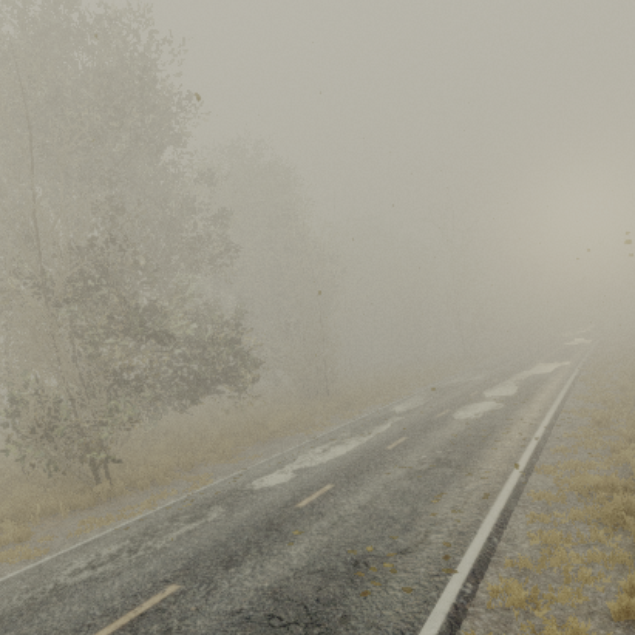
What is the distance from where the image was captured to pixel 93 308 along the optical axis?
1427 cm

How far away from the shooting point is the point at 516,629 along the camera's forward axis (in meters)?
5.83

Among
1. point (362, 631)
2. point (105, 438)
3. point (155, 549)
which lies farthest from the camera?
point (105, 438)

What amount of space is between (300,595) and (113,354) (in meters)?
10.3

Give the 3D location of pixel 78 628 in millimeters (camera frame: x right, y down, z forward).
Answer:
(-3169, 4116, 6057)

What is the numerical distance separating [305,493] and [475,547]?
4204 millimetres

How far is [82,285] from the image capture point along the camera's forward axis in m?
14.9

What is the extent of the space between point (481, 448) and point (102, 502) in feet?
34.1

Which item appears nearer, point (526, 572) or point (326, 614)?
point (326, 614)

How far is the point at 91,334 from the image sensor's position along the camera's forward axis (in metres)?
14.2

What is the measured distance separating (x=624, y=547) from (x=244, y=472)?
30.2 ft

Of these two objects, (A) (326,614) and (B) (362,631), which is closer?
(B) (362,631)

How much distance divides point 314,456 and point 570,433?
25.1ft

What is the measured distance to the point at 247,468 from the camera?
1423 cm

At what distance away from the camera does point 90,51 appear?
16.2 meters

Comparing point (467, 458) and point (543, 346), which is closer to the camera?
point (467, 458)

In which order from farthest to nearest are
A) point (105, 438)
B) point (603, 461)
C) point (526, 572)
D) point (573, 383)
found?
1. point (573, 383)
2. point (105, 438)
3. point (603, 461)
4. point (526, 572)

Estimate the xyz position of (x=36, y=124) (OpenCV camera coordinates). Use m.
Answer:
(-8.92, -6.04, 15.30)

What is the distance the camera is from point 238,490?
1184 cm

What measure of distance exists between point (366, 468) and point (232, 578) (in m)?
5.90

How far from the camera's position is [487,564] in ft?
24.1
